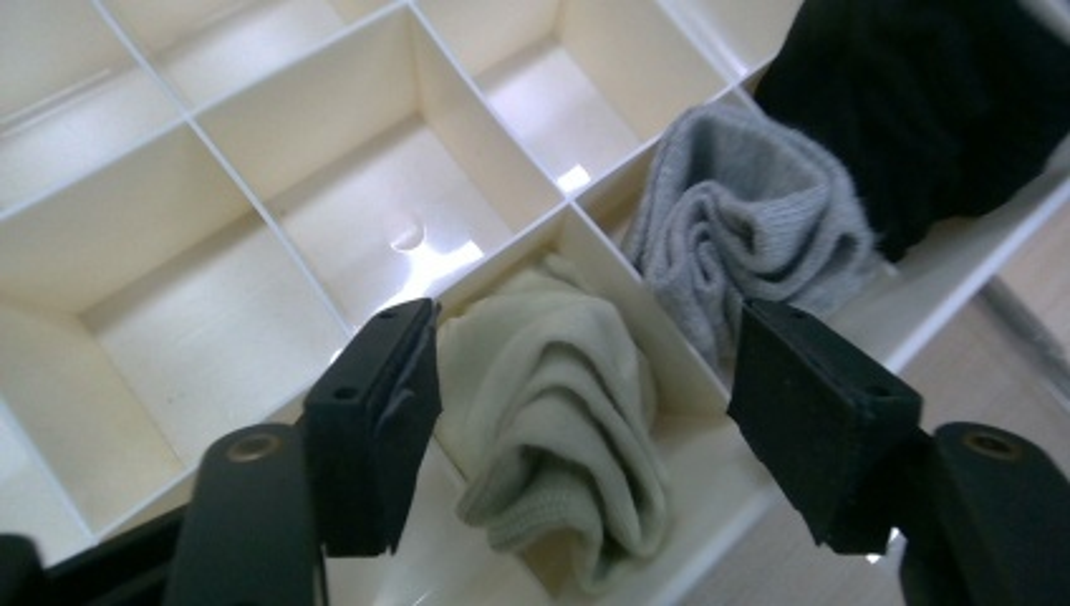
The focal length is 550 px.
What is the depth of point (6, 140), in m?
0.153
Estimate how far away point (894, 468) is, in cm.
6.4
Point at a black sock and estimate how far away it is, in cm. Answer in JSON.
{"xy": [932, 114], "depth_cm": 11.4}
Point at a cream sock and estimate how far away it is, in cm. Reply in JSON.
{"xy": [569, 443], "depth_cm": 9.3}
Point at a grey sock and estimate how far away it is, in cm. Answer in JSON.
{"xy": [743, 233], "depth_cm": 11.1}
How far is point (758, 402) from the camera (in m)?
0.084
